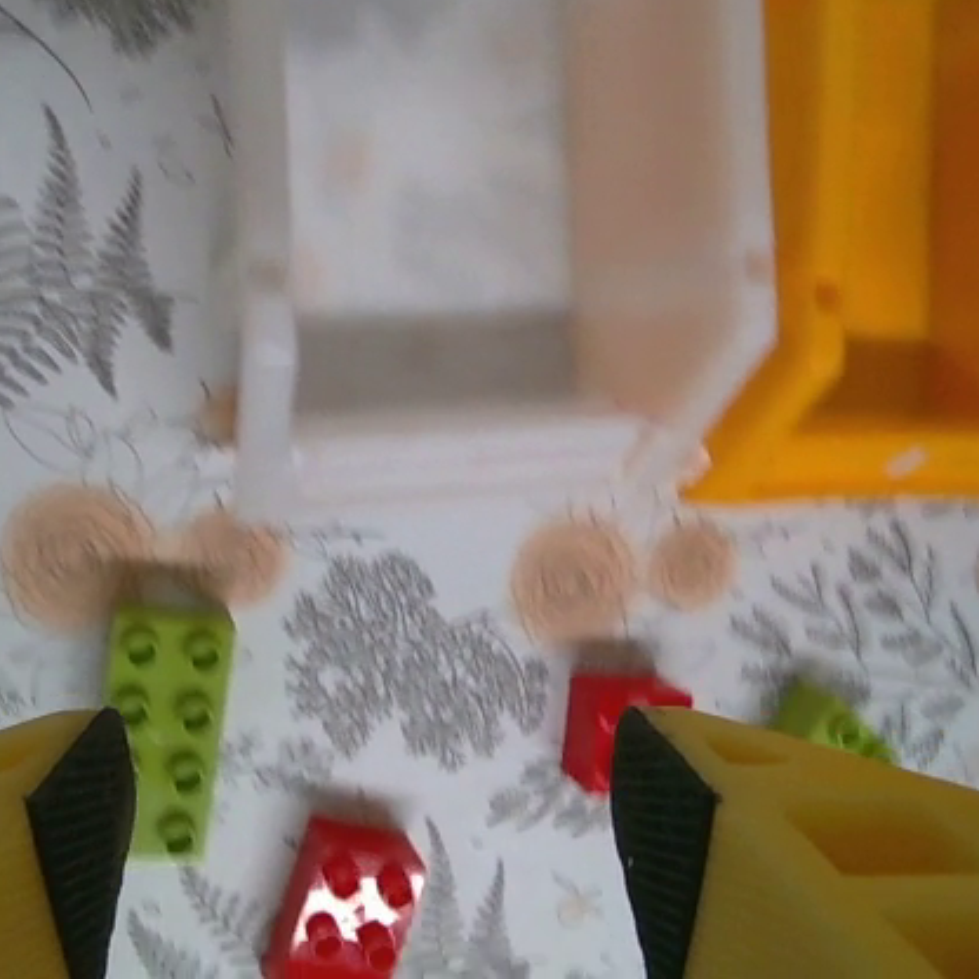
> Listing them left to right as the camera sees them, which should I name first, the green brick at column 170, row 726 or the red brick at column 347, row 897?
The green brick.
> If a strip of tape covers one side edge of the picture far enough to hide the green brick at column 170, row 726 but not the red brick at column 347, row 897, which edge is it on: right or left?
Left.
